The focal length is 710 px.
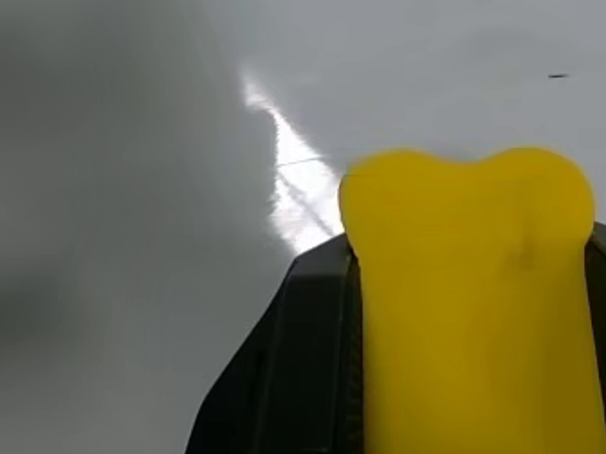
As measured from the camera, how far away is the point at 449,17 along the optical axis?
12.3 centimetres

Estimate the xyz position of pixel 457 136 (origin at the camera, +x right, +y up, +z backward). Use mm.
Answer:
(26, 15, -116)

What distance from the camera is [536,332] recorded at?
0.082 meters

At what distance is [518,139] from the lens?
0.115 metres

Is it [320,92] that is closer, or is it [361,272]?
[361,272]

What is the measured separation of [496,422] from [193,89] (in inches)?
2.97

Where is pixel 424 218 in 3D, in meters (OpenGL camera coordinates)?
(0.016, 0.001, -0.090)

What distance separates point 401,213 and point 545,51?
0.051 meters

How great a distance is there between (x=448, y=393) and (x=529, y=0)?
0.077 m

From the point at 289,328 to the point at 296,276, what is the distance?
0.012 m

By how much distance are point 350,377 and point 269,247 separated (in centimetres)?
4.5

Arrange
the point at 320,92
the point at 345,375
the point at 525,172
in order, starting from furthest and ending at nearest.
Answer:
the point at 320,92 > the point at 525,172 > the point at 345,375

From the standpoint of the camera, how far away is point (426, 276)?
87 mm

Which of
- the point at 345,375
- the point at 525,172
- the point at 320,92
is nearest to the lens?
the point at 345,375

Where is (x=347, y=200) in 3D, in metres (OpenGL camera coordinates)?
(0.006, 0.003, -0.093)

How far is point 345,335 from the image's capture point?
7.5 centimetres

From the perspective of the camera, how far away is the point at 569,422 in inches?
3.04

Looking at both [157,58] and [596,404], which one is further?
[157,58]

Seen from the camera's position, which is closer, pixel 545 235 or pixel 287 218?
pixel 545 235

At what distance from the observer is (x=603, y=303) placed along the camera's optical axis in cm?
8.1

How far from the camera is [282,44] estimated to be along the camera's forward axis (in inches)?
4.90

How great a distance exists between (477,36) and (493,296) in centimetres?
5.7

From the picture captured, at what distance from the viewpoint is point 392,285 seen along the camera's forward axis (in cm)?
8.7
